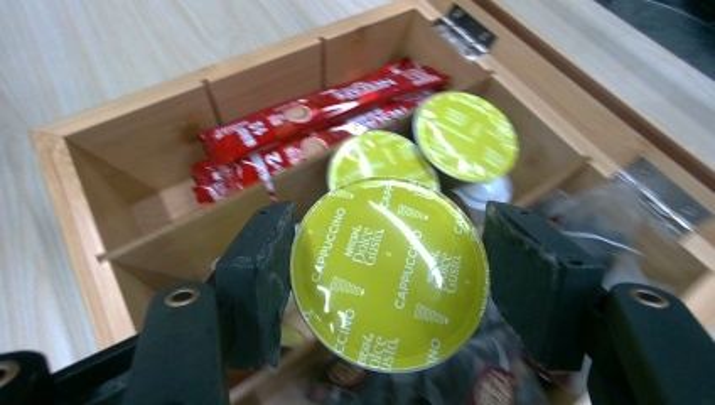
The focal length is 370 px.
width (the green-lidded capsule near (388, 274)):
4.5 centimeters
measured depth of the green-lidded capsule near (388, 274):
8.2 centimeters
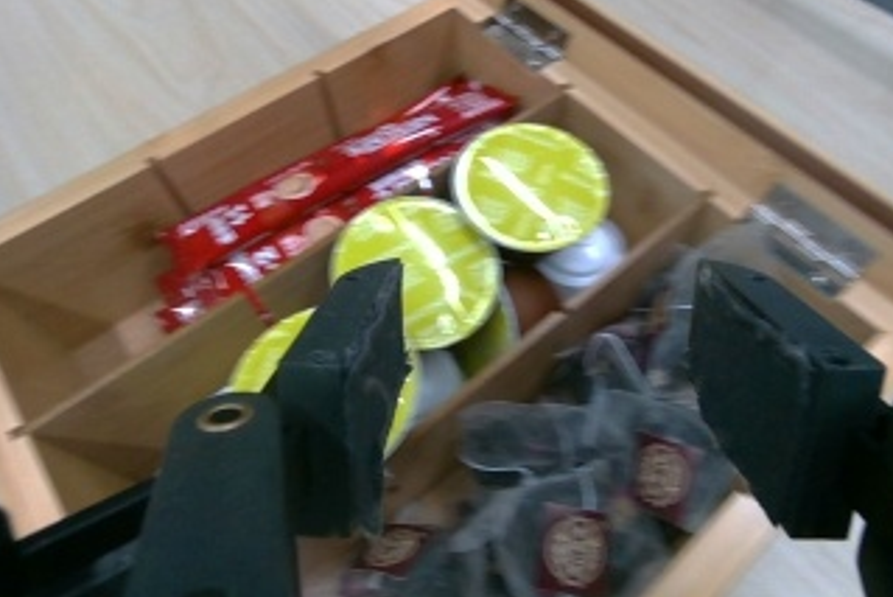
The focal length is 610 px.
width (the capsule near (533, 186)):
5.5 centimeters
measured depth of the tea bags near (589, 489):
16.2 centimeters
